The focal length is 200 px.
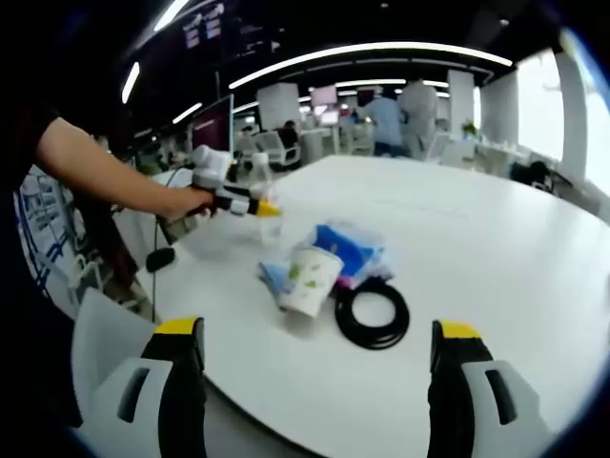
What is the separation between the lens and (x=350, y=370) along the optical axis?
193mm

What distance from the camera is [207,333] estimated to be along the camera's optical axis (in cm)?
25.0

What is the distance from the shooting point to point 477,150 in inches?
139.62

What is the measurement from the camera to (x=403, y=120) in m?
2.133

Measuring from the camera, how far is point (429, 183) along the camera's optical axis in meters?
0.650

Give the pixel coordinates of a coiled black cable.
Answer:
(372, 313)

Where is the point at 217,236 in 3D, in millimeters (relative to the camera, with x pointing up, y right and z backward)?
(-10, -258, -502)

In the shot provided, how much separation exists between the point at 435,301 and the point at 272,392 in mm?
257

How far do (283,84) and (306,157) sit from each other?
10.569ft

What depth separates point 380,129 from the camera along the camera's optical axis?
2.341m

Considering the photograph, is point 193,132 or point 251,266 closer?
point 251,266

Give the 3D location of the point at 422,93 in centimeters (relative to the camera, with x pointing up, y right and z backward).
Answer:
(169.7, 132.7, -175.5)

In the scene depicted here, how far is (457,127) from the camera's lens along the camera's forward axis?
3798mm

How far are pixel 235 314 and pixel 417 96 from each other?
2.730 metres

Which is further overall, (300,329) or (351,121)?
(351,121)

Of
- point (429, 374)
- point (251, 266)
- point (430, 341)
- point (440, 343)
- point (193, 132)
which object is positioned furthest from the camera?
point (193, 132)

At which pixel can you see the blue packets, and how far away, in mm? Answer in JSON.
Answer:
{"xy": [343, 250], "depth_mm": 327}

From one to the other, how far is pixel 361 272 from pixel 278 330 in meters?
0.143

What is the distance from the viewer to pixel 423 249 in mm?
355

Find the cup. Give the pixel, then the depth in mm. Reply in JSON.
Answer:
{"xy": [307, 280], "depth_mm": 243}
